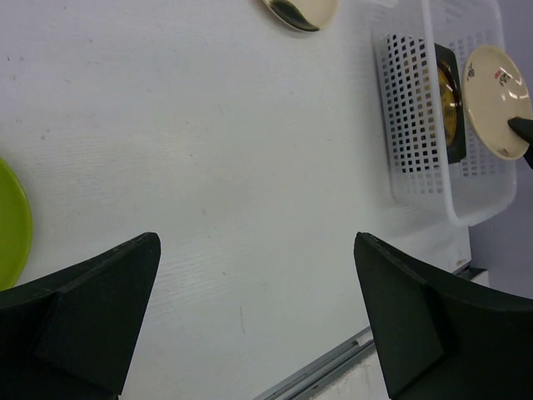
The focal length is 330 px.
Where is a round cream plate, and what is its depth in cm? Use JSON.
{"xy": [495, 89], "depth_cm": 42.7}
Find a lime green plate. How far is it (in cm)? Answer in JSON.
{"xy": [15, 212], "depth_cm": 22.1}
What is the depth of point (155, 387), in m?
0.284
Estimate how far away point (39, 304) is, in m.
0.072
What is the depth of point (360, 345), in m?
0.455
